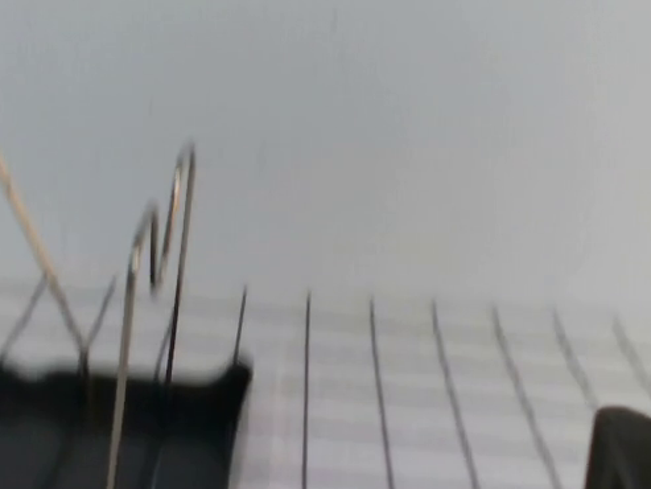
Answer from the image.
Between pixel [143, 456] and pixel [98, 118], the object deeper in the scene is pixel [98, 118].
By my estimate, pixel [479, 119] is five hundred seventy-six millimetres from the camera.
The estimated distance from pixel [586, 148] to pixel [210, 317] is three hundred four millimetres.
The vector from pixel [441, 32] to pixel [479, 119] has a length of seventy millimetres.
The direct distance between pixel [143, 456] and pixel [98, 118] works out to two hundred fifty millimetres.
By my estimate, pixel [210, 317] is five hundred eighty-one millimetres from the camera.
Seen from the camera, pixel [511, 242] lies at a depth of six hundred nineteen millimetres.
